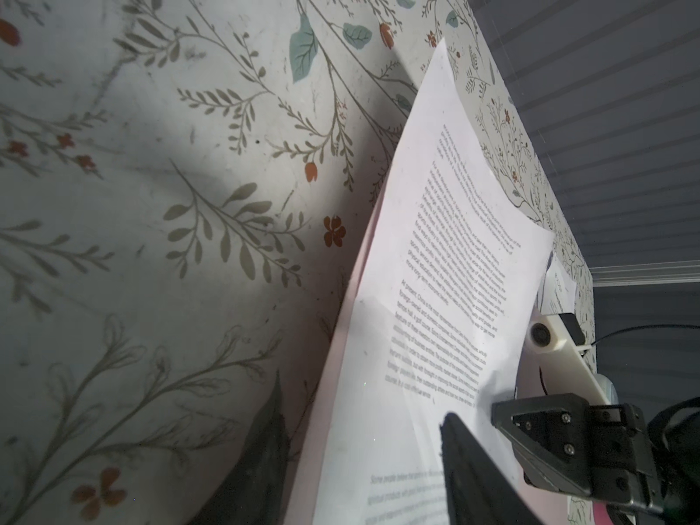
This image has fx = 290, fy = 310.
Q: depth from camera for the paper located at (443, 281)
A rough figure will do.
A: 19 cm
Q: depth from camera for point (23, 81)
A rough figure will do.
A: 9 cm
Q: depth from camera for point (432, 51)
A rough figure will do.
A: 26 cm
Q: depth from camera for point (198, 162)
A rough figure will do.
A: 12 cm
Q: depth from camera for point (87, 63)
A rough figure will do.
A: 10 cm
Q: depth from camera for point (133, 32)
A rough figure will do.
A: 11 cm
